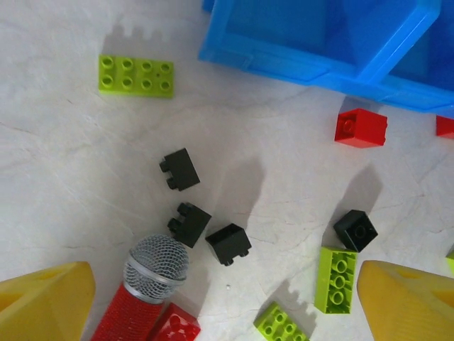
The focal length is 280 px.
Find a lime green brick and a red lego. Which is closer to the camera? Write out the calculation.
Lime green brick: pixel (123, 74), depth ~ 23.8 cm
Red lego: pixel (362, 128), depth ~ 28.2 cm
Comparison: 23.8 < 28.2
Closer: lime green brick
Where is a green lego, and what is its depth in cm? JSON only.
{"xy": [274, 325], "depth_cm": 27.3}
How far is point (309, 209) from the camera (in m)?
0.299
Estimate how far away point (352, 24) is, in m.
0.262
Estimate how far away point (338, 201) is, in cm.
30.9
